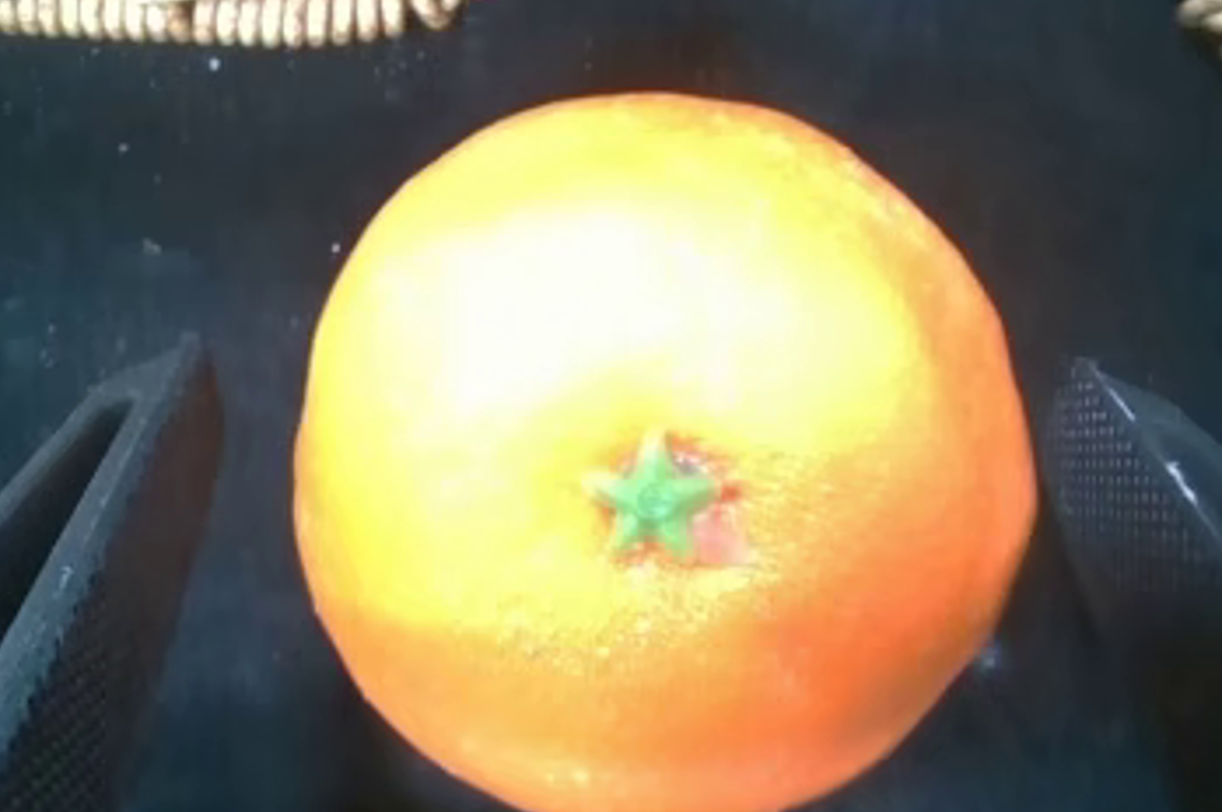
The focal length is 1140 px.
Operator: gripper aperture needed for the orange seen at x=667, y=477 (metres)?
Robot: 0.067 meters.
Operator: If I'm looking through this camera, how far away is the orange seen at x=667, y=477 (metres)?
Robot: 0.093 meters.
